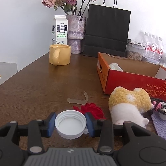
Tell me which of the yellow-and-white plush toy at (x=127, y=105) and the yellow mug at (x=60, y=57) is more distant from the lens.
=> The yellow mug.
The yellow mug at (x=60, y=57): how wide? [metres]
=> 0.09 m.
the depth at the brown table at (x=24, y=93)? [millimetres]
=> 292 mm.
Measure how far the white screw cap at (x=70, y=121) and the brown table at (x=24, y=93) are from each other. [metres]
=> 0.20 m.
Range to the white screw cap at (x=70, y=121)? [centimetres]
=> 13 cm.
